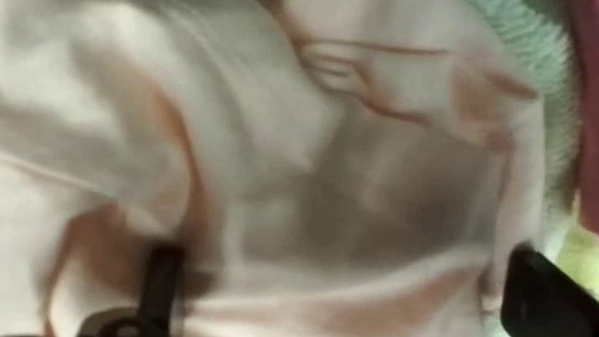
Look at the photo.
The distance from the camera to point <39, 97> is thirteen centimetres.
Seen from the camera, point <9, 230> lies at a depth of thirteen centimetres.
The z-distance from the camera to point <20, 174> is thirteen centimetres.
